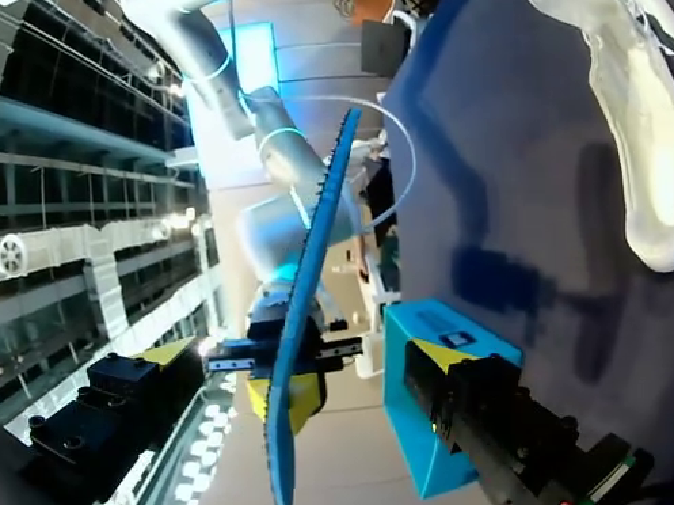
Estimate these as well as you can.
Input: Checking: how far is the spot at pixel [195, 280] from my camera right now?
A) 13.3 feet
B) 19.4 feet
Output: B) 19.4 feet
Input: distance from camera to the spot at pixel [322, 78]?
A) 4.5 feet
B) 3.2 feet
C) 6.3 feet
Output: C) 6.3 feet
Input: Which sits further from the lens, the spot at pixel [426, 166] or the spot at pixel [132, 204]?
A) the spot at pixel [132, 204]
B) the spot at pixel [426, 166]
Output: A) the spot at pixel [132, 204]
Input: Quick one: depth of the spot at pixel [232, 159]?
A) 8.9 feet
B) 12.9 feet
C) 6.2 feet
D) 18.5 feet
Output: C) 6.2 feet
